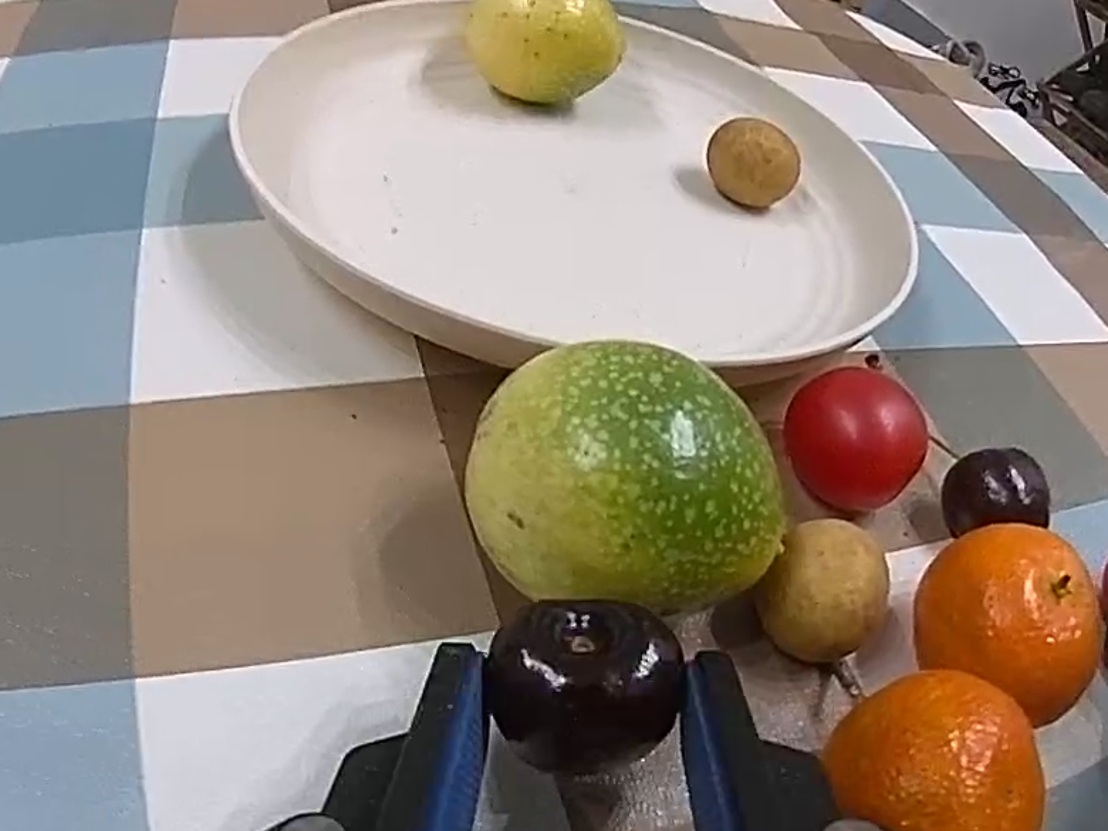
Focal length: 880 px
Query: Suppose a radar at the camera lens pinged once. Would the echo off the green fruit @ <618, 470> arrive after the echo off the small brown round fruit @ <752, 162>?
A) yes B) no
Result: B
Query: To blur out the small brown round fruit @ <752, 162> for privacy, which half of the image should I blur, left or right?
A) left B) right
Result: B
